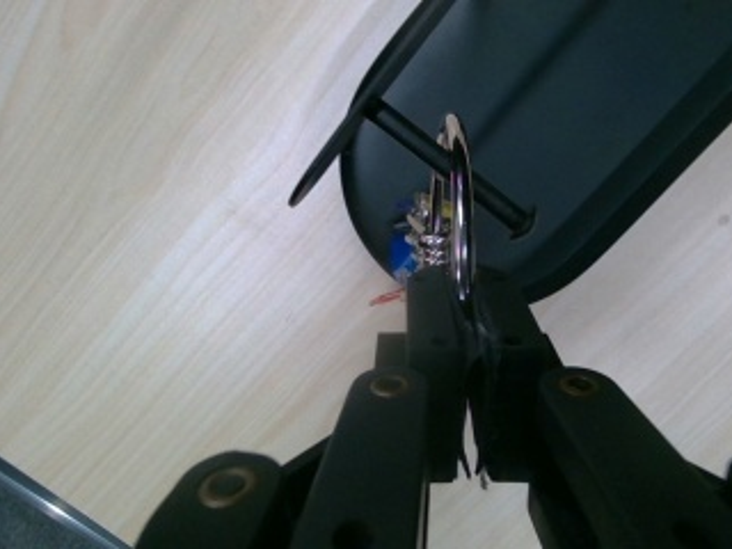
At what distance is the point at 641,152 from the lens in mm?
265

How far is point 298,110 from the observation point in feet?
0.900

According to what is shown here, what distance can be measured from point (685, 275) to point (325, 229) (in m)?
0.213

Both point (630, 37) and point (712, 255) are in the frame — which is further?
point (712, 255)

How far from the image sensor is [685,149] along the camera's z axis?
26.1 cm

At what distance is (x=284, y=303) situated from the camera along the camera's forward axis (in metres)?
0.297

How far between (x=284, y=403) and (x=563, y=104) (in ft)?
0.783

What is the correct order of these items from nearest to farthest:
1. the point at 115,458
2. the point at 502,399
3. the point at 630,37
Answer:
the point at 502,399 → the point at 630,37 → the point at 115,458

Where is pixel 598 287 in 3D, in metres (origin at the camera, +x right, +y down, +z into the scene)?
(0.137, 0.007, 0.283)

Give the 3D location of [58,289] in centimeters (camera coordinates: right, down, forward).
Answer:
(-17.7, 0.9, 30.3)

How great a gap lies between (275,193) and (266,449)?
0.524ft

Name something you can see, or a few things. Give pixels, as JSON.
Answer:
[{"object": "key ring", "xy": [456, 195]}]

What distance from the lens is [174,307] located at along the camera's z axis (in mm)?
301

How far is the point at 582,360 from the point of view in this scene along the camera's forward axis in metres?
0.293

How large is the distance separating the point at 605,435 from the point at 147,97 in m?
0.287

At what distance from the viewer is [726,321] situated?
0.922 ft

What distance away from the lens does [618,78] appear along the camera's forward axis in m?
0.257

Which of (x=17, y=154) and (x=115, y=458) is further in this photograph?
(x=115, y=458)
